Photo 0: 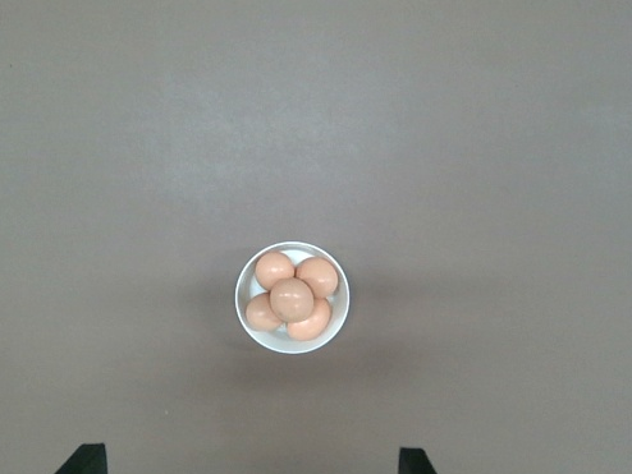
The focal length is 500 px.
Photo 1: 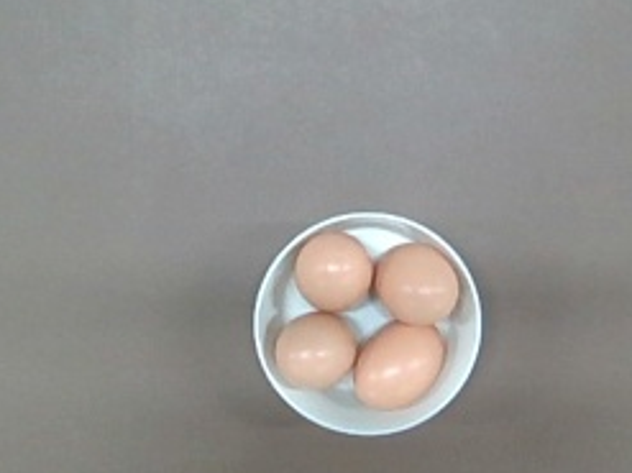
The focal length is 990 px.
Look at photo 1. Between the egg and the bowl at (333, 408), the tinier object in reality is the egg.
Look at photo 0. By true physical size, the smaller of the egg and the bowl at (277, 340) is the egg.
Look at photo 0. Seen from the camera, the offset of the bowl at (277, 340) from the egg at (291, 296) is 0.015 metres to the left, 0.050 metres down and 0.038 metres forward.
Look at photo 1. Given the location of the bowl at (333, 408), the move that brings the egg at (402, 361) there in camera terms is 0.036 metres to the left, 0.027 metres down and 0.015 metres forward.
